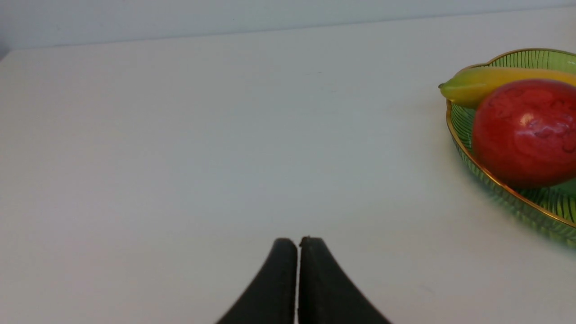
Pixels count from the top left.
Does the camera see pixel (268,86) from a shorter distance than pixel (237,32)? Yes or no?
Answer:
yes
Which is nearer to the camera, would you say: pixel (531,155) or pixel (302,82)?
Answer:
The nearer one is pixel (531,155).
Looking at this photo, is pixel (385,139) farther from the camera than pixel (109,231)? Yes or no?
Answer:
yes
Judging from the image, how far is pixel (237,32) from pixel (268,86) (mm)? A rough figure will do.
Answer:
153 millimetres or so.
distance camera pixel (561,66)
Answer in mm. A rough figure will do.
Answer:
Somewhere near 391 millimetres.
